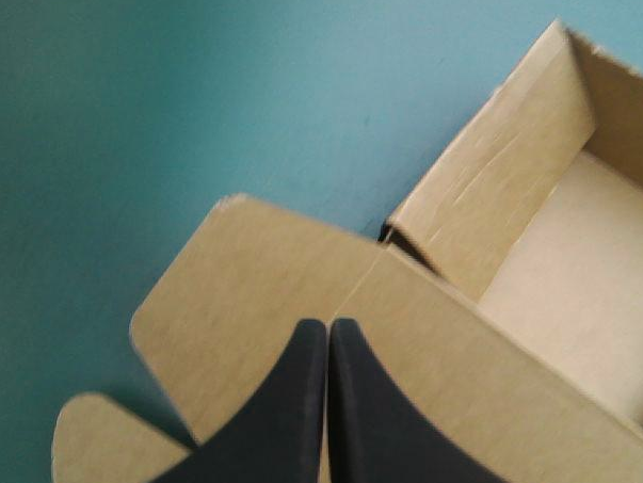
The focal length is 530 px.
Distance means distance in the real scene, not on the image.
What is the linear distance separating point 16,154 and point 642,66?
516mm

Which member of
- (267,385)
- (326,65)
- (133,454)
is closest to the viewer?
(267,385)

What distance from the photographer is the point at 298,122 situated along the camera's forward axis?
42.3 centimetres

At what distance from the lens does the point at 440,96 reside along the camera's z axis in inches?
17.12

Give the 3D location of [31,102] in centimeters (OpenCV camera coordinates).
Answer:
(-22.7, -10.9, 41.3)

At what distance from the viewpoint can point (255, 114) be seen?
0.422 meters

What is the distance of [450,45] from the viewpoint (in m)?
0.447

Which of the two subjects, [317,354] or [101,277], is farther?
[101,277]

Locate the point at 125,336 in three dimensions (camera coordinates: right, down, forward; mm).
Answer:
(-139, 67, 380)

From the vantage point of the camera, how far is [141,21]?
434 millimetres

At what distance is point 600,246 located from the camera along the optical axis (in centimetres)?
40.9

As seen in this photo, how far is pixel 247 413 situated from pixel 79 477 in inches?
13.07

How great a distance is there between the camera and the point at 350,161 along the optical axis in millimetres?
417

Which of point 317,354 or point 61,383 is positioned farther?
point 61,383

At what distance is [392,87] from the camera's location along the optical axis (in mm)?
435

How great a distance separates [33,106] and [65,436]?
24.8 cm

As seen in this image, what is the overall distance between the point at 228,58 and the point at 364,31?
118mm

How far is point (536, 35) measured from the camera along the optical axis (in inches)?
17.78

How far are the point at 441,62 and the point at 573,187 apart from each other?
0.485 feet

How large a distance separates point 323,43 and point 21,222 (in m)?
0.275

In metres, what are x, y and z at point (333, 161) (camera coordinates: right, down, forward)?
(0.009, -0.064, 0.417)

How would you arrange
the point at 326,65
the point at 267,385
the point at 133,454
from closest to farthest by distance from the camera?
the point at 267,385 < the point at 133,454 < the point at 326,65

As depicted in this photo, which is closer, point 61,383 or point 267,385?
point 267,385
